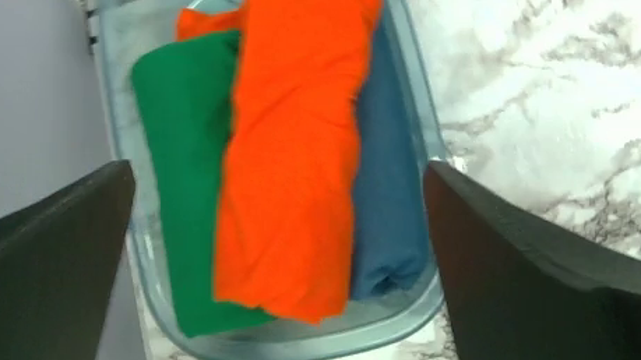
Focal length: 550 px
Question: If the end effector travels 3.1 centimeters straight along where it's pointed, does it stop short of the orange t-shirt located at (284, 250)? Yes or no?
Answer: yes

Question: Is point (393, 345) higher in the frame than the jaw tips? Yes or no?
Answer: no

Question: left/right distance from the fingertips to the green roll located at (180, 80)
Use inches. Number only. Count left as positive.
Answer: 3.2

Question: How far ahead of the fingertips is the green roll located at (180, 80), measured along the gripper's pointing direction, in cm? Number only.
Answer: 19.6

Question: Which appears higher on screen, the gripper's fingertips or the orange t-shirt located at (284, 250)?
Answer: the gripper's fingertips

